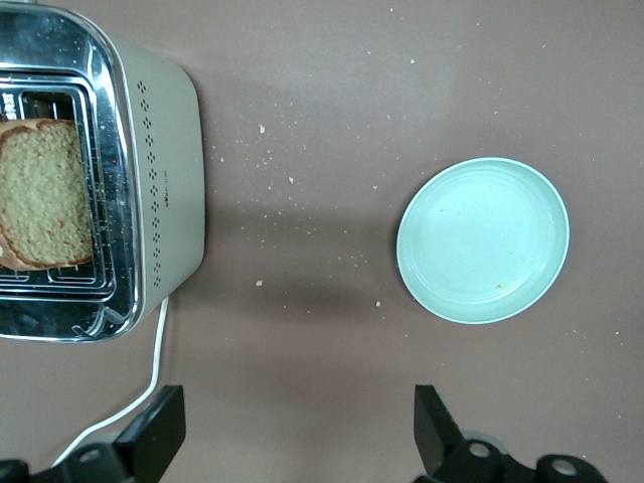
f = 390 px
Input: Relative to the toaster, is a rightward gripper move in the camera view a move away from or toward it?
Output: Away from.
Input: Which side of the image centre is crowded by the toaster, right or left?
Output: Left.
